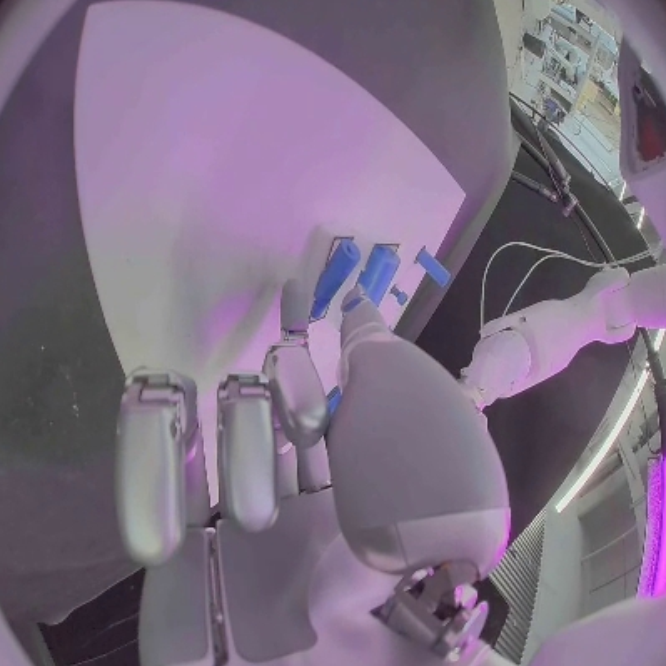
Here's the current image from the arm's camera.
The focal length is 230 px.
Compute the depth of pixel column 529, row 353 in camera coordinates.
Pixel column 529, row 353 sits about 295 millimeters away.
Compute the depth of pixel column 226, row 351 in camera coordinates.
Pixel column 226, row 351 sits about 130 millimeters away.
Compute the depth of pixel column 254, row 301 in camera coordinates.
Pixel column 254, row 301 sits about 125 millimeters away.
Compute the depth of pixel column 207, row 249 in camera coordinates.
Pixel column 207, row 249 sits about 87 millimeters away.
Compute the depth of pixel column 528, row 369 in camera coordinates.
Pixel column 528, row 369 sits about 298 millimeters away.
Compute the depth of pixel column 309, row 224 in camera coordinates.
Pixel column 309, row 224 sits about 123 millimeters away.
